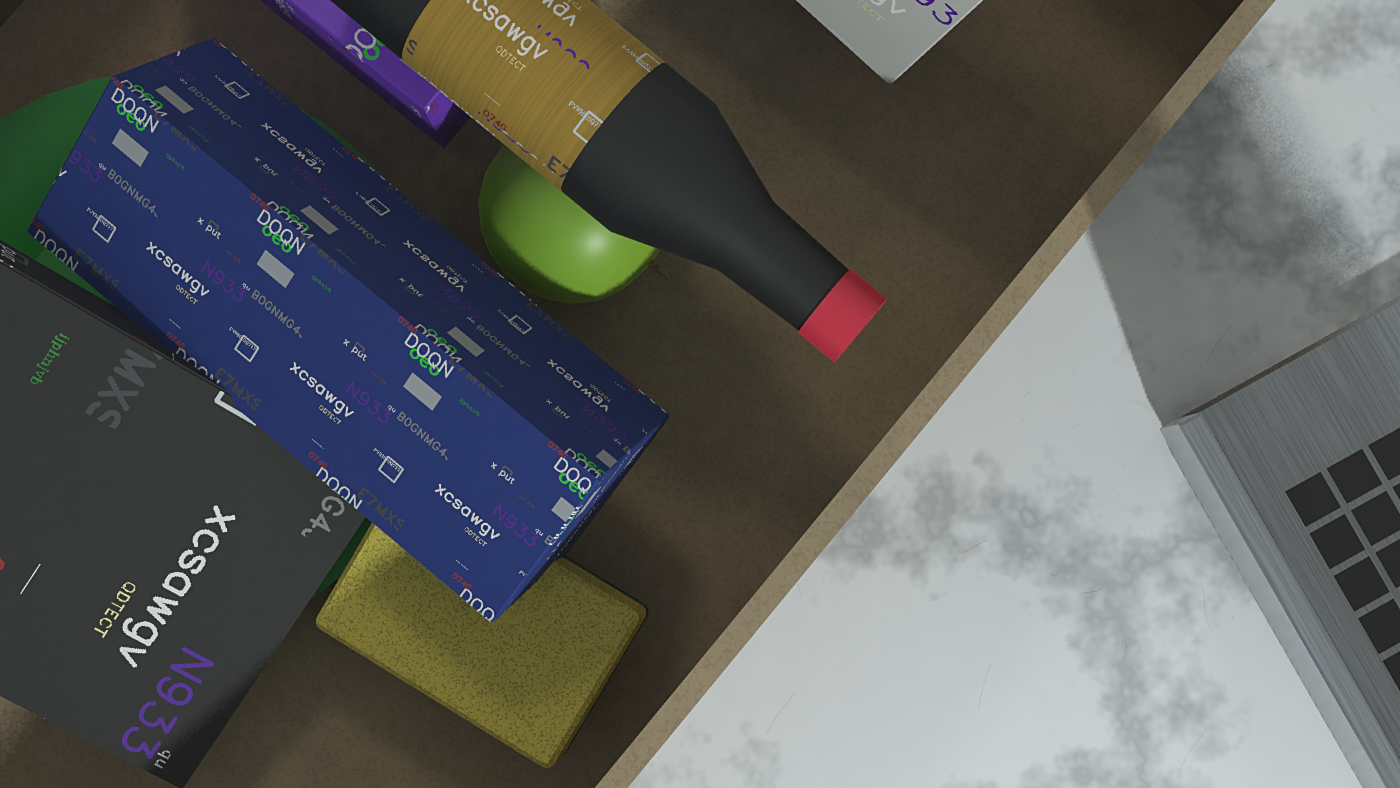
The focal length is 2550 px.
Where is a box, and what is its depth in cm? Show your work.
Position in the image: (344, 321)
Opposite edges: (252, 420), (424, 212)
Span in the image = √((424 − 252)² + (420 − 212)²) = 270 px
True span ≈ 10.1 cm
Distance from the camera = focal length × true span / span in the image = 2550 × 10.1 / 270 = 95.4 cm
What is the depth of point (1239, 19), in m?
0.915
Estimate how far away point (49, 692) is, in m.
0.953
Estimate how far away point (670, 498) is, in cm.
101.5
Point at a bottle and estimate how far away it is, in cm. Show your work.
Position in the image: (624, 144)
Opposite edges: (569, 197), (674, 70)
Span in the image = √((674 − 569)² + (197 − 70)²) = 165 px
True span ≈ 5.9 cm
Distance from the camera = focal length × true span / span in the image = 2550 × 5.9 / 165 = 91.2 cm
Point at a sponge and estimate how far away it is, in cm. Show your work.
Position in the image: (482, 661)
Opposite edges: (360, 543), (602, 690)
Span in the image = √((602 − 360)² + (690 − 543)²) = 283 px
True span ≈ 10.8 cm
Distance from the camera = focal length × true span / span in the image = 2550 × 10.8 / 283 = 97.3 cm
